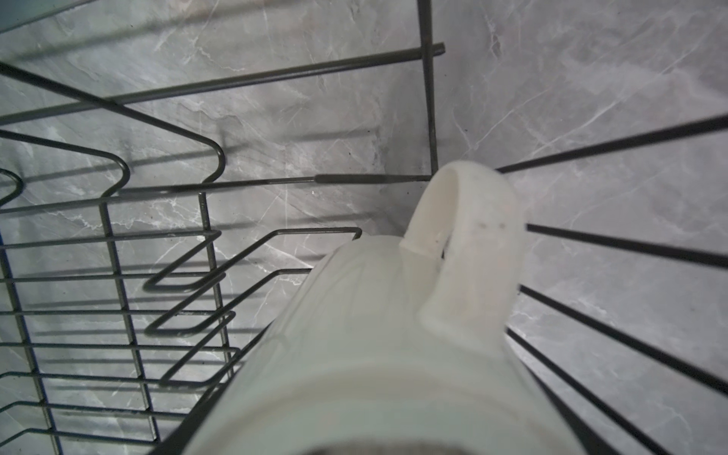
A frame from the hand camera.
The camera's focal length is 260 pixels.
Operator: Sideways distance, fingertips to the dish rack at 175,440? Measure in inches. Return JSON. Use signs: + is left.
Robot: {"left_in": 1.7}
